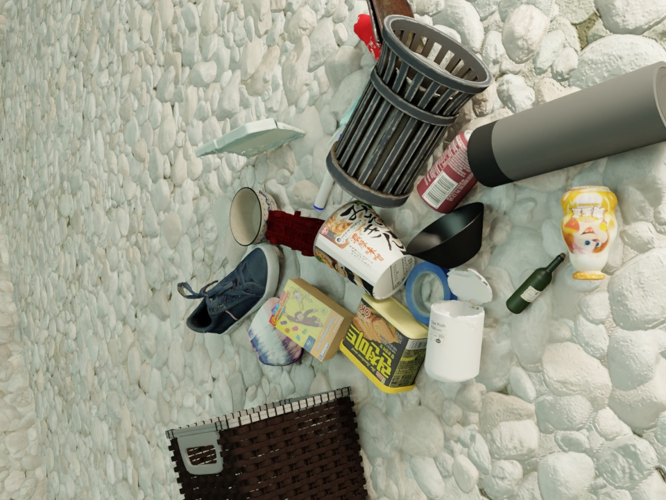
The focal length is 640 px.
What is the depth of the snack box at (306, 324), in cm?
110.9
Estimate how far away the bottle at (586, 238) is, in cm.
74.5
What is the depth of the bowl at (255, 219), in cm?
126.1
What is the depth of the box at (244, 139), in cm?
121.4
